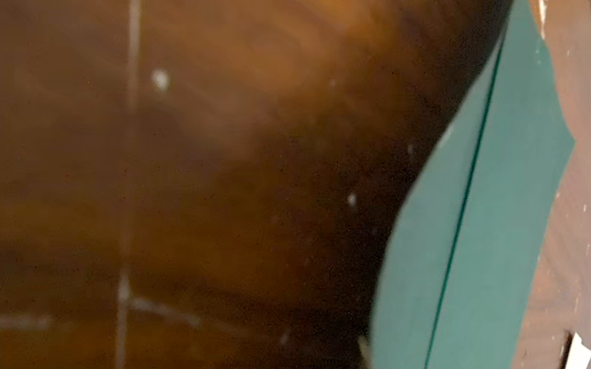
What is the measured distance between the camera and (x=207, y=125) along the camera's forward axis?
0.185 feet

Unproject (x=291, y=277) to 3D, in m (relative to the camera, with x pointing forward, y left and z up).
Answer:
(0.075, 0.000, -0.013)

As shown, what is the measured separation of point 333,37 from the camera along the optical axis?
70 mm

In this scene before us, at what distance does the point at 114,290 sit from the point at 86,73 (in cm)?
2.1

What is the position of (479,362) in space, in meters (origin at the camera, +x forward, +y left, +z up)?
(0.150, -0.060, -0.054)

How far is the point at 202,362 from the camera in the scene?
0.06 m

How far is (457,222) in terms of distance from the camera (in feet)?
0.37

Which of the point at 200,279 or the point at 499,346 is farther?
the point at 499,346

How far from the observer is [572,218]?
0.24 metres

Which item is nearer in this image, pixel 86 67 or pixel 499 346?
pixel 86 67

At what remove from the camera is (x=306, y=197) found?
73mm

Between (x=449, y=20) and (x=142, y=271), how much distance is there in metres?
0.07

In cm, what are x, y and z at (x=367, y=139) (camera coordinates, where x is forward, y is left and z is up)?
(8.2, -1.3, 0.7)

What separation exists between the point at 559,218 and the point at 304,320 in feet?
0.60

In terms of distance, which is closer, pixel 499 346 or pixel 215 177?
pixel 215 177

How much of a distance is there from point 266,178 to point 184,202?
13 mm

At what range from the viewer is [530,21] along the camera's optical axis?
0.404ft

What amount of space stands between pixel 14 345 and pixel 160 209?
0.02 m

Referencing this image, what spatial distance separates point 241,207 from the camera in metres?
0.06

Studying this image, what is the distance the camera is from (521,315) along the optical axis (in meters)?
0.18
